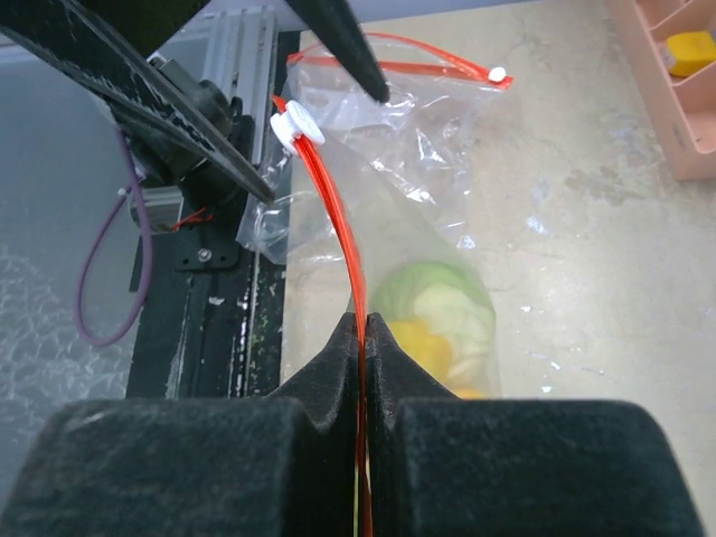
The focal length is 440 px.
> What is the depth separation between pixel (10, 354) and pixel (574, 26), the farther of the two?
9 cm.
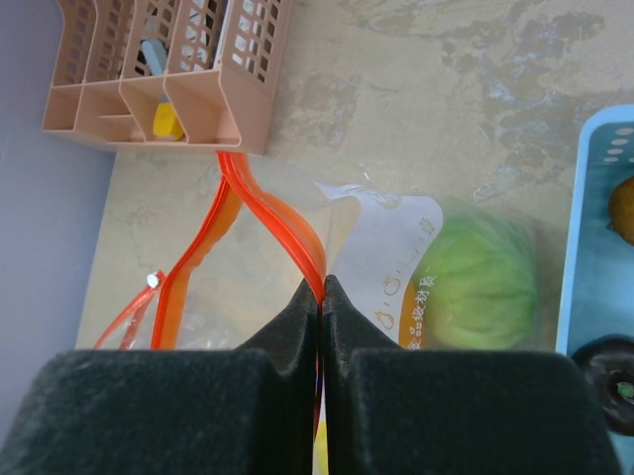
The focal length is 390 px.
> What is the depth separation between pixel (617, 393) and pixel (76, 102), the farther of the two?
31 cm.
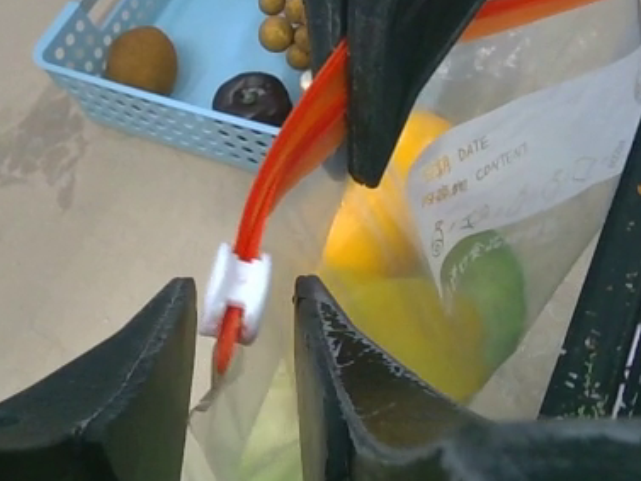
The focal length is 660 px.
> What is the depth separation between pixel (483, 194) and pixel (48, 294), the farther of the two?
24 cm.
